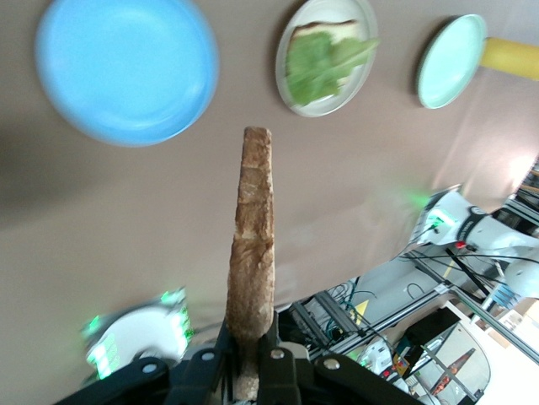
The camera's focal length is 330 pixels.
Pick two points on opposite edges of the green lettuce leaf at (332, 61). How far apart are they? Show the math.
Actual size ≈ 10.4 cm
Edges: (326, 33), (339, 90)
Apparent size = √((339 - 326)² + (90 - 33)²) = 58 px
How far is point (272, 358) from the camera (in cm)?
11.5
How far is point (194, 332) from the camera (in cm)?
79.8
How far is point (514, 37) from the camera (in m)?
0.835
